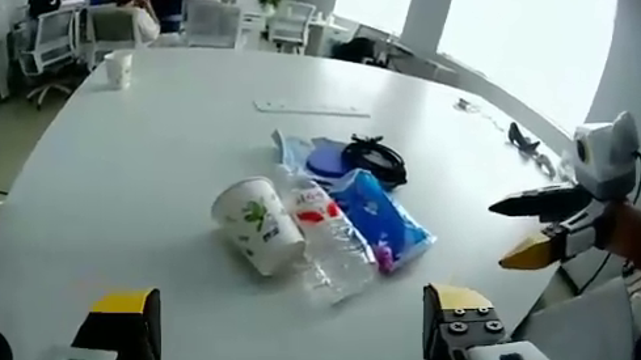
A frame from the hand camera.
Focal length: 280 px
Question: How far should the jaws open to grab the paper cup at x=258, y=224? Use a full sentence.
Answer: The true width of the paper cup at x=258, y=224 is 6.0 centimeters.

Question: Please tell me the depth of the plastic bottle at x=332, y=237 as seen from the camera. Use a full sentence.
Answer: Measured from the camera, the plastic bottle at x=332, y=237 is 26.2 centimeters away.

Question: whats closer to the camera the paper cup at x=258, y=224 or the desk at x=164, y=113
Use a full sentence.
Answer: Comparing the paper cup at x=258, y=224 and the desk at x=164, y=113, the smaller distance from the camera belongs to the paper cup.

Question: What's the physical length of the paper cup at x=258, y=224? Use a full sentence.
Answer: At full length, the paper cup at x=258, y=224 measures close to 9.5 centimeters.

